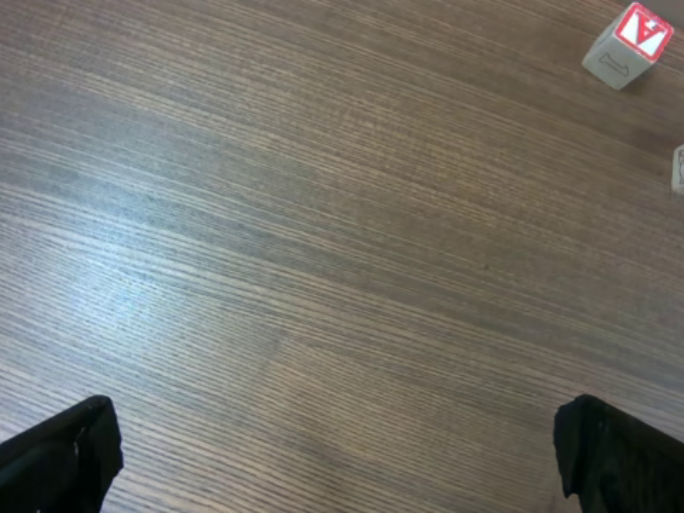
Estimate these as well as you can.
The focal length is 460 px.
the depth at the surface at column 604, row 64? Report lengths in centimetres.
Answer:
28 centimetres
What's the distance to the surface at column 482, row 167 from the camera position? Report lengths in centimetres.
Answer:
27 centimetres
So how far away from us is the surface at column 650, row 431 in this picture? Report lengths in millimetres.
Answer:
74 millimetres
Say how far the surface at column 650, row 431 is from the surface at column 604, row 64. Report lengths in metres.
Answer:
0.27 metres
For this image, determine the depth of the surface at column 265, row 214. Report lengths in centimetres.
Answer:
25 centimetres
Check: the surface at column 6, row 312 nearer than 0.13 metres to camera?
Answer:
no
